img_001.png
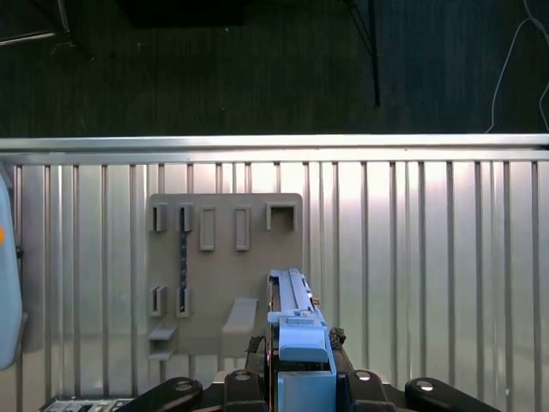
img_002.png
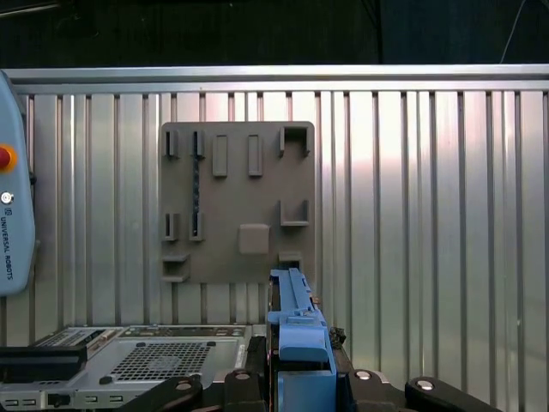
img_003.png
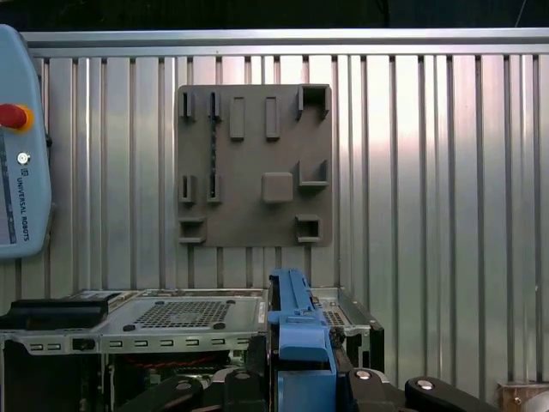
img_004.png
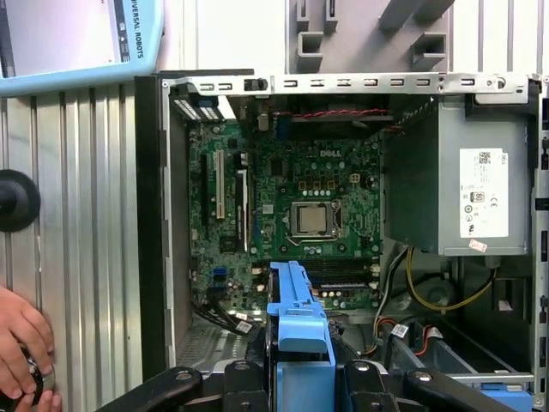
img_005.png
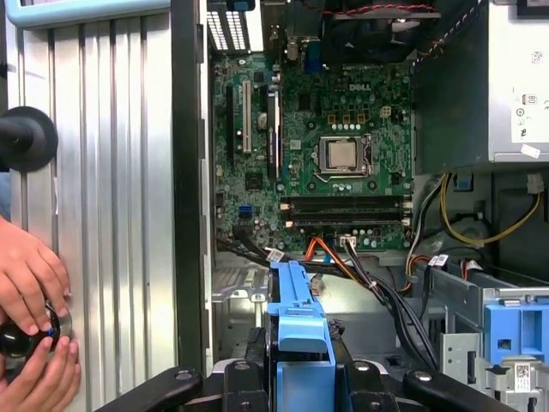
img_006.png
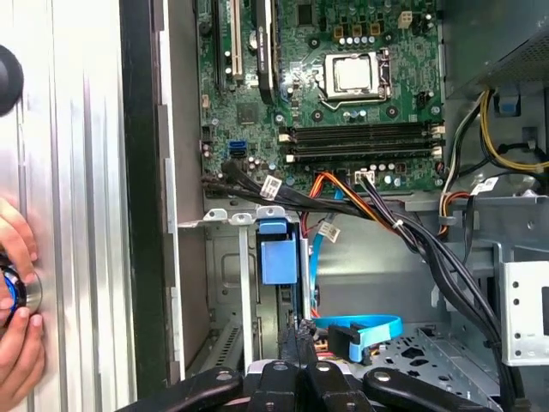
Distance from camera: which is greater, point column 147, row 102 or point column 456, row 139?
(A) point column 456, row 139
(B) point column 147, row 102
A
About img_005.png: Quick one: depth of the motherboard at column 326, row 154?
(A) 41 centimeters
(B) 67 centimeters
A
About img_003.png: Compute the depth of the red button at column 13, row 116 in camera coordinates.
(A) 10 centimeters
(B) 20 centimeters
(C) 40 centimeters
C
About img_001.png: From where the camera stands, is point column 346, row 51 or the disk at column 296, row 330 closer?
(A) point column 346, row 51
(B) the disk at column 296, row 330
B
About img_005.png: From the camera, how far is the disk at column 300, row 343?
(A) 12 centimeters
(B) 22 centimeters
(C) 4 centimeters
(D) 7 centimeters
A
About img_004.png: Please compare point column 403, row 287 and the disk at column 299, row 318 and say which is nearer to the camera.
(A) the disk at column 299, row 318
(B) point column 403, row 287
A
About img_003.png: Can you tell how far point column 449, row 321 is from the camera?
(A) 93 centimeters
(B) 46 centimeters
B
